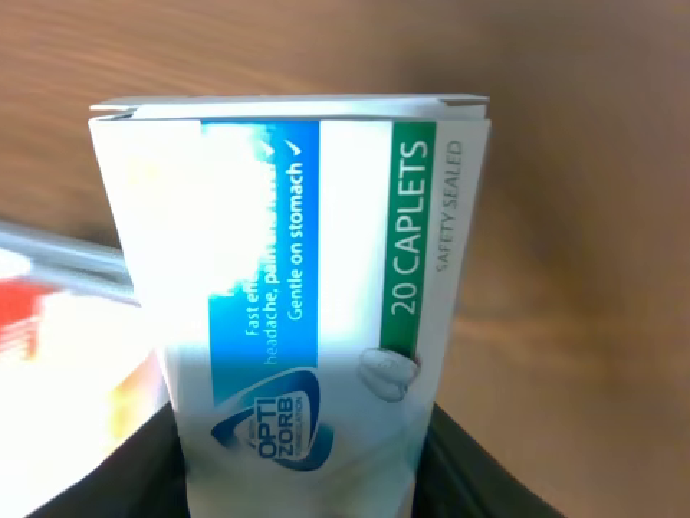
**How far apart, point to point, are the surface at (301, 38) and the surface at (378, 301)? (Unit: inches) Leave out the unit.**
10.1

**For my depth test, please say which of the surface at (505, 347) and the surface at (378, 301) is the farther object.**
surface at (505, 347)

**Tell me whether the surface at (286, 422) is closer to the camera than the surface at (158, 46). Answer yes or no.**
yes

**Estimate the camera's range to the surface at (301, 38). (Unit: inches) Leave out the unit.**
11.1

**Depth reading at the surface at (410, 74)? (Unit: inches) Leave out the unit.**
11.3

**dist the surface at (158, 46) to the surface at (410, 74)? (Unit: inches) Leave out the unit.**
6.0

